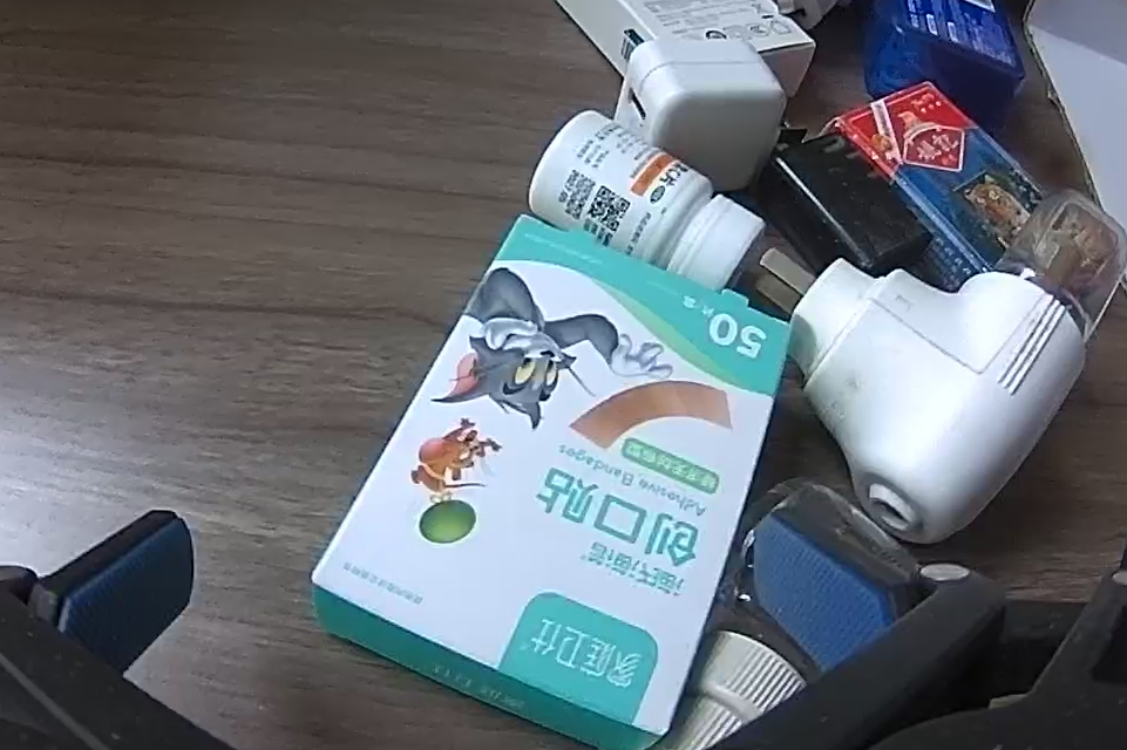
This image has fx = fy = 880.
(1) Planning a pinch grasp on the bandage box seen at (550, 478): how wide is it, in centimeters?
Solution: 7.0 centimeters wide.
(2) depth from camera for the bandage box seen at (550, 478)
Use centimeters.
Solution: 16.7 centimeters or so.
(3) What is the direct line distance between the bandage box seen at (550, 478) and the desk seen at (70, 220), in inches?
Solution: Best guess: 6.2 inches.
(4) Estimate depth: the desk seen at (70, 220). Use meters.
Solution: Estimated at 0.232 meters.
